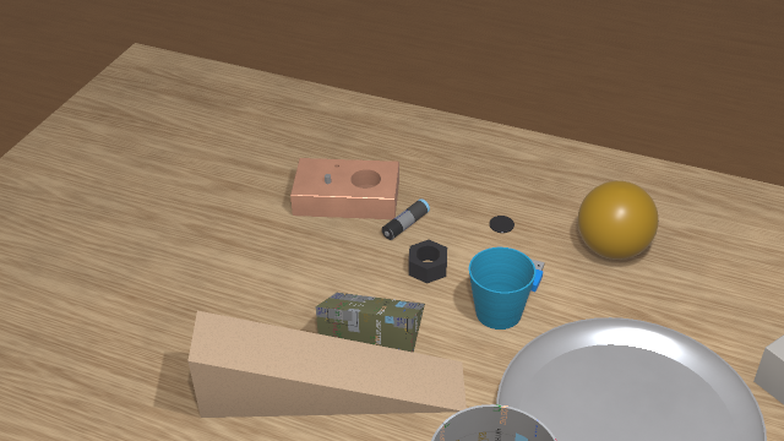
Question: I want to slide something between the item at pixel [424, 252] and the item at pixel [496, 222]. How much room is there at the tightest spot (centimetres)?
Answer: 5.8 cm

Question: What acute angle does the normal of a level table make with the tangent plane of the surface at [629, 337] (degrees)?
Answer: 61°

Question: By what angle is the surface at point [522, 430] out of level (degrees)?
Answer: 89°

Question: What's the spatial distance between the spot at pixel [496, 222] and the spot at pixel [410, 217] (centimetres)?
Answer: 7.7 cm

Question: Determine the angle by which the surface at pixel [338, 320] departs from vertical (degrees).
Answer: 0°

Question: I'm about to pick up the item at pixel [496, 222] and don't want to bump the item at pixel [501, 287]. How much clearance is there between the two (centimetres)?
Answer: 7.8 cm

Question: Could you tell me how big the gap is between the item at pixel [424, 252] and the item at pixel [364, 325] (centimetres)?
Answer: 2.3 cm

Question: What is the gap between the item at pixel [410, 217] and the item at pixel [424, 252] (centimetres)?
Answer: 2.7 cm

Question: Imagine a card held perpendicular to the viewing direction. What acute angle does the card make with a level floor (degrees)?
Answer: 49°

